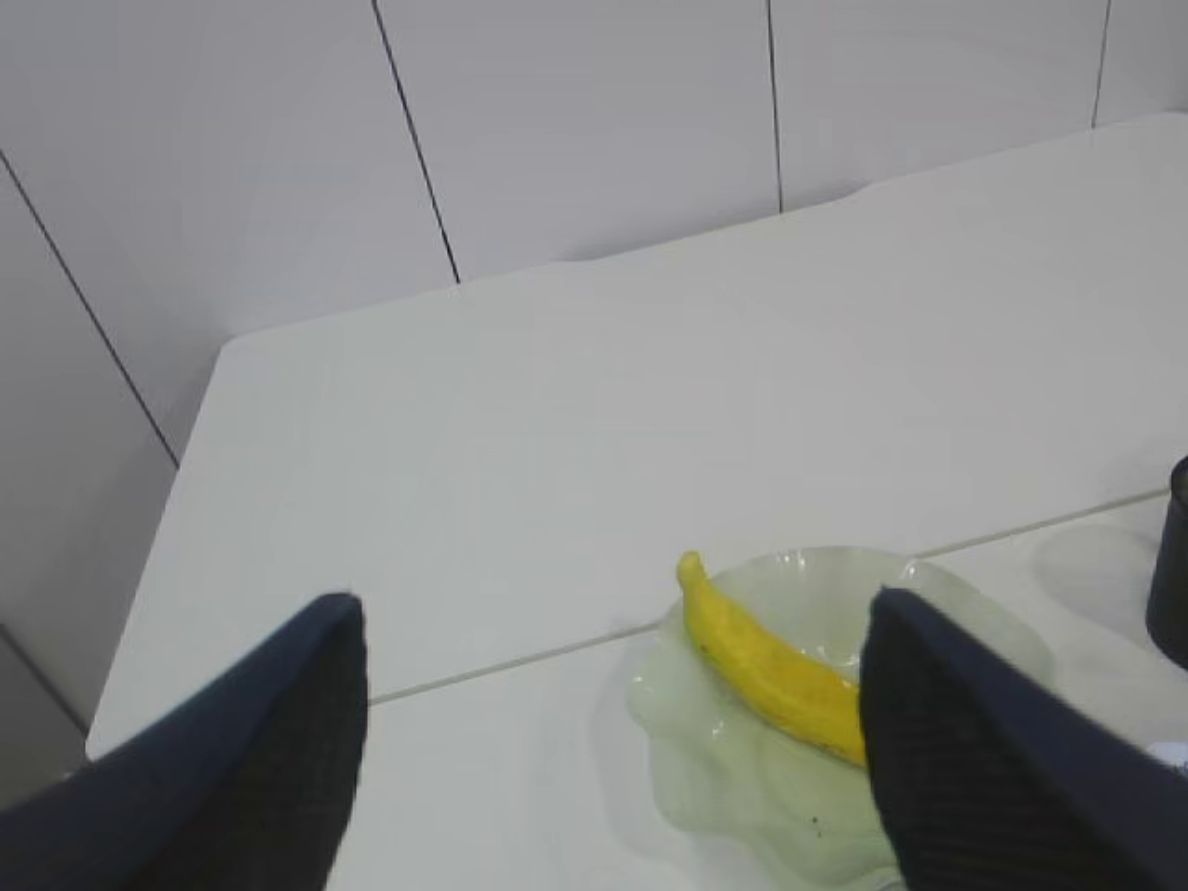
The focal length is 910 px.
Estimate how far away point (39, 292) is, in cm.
103.1
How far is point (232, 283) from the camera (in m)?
1.059
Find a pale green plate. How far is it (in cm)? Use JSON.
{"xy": [728, 774], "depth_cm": 49.9}
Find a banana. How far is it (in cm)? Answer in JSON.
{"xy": [793, 691], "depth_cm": 50.5}
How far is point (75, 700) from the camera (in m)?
1.392
